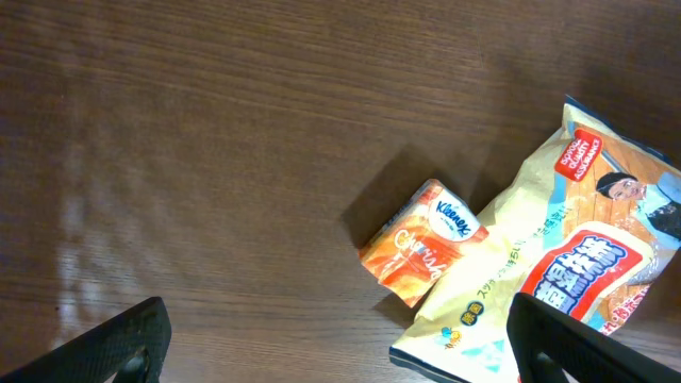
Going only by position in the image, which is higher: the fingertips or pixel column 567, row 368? The fingertips are higher in the image.
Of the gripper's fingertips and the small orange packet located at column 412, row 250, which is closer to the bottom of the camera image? The gripper's fingertips are nearer the bottom of the camera image than the small orange packet located at column 412, row 250.
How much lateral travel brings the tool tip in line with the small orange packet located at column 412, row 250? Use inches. 2in to the right, roughly.
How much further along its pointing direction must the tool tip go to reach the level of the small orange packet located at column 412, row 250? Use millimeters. Still 117mm.
